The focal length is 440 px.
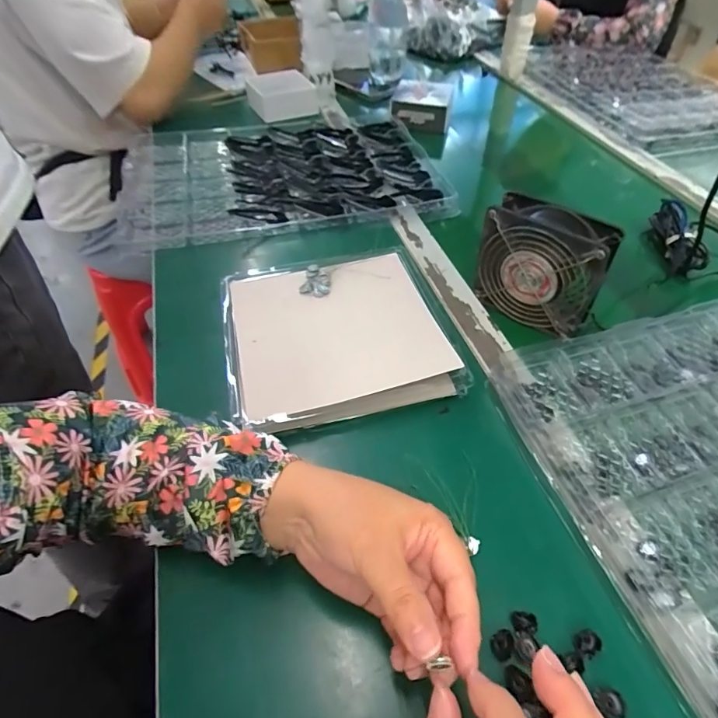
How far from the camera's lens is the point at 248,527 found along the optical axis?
0.254 m

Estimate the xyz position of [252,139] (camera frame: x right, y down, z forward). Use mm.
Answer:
(-176, -368, 762)

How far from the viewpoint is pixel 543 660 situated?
172mm

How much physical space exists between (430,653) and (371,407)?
21.3 centimetres

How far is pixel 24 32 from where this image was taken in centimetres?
72.9

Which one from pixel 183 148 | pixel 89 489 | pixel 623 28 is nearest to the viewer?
pixel 89 489

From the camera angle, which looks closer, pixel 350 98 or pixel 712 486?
pixel 712 486

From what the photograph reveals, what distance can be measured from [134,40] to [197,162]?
226mm

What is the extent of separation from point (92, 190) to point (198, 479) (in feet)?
2.990

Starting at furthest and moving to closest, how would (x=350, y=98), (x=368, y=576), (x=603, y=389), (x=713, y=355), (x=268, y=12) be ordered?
(x=268, y=12)
(x=350, y=98)
(x=713, y=355)
(x=603, y=389)
(x=368, y=576)

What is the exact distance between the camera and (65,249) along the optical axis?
1.544 metres

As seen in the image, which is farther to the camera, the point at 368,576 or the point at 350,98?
the point at 350,98

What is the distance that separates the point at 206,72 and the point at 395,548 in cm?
119.1

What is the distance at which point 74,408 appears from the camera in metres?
0.304

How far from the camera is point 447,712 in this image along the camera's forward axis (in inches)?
6.69

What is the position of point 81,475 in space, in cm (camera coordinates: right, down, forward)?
(-17.5, 7.4, 28.8)

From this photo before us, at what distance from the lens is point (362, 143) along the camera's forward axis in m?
0.752

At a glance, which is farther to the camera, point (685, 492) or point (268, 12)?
point (268, 12)

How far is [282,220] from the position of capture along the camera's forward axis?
1.963 feet

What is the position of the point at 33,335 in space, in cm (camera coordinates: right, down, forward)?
(-37.1, -2.6, 52.8)

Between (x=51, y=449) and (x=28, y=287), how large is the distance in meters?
0.336

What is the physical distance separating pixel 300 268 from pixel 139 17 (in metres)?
1.017

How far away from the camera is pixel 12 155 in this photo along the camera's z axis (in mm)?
502
